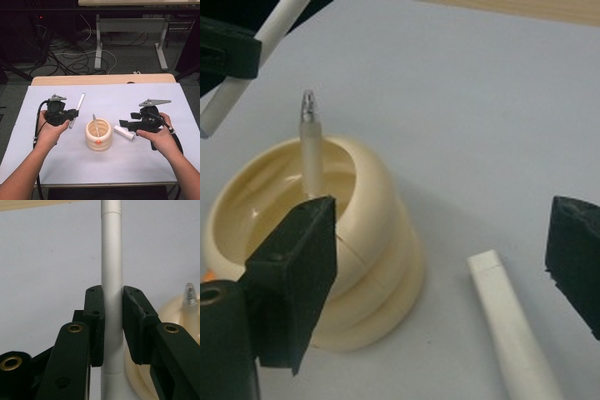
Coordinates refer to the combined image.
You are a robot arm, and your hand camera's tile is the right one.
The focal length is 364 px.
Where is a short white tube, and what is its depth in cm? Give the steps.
Position in the image: (510, 332)
Edges: (493, 338), (529, 322)
Size in pixels = √((529 − 493)² + (338 − 322)²) = 39 px
Real size ≈ 2.1 cm
Distance from the camera = focal length × real size ÷ size in pixels = 364 × 2.1 ÷ 39 = 19.6 cm
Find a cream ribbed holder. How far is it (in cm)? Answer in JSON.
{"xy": [370, 244], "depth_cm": 16.2}
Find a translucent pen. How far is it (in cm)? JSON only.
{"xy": [310, 150], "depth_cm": 18.8}
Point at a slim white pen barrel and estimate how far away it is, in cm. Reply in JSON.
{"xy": [239, 92], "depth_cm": 22.5}
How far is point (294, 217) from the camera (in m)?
0.090
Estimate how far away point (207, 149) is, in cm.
39.7
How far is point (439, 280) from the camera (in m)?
0.236
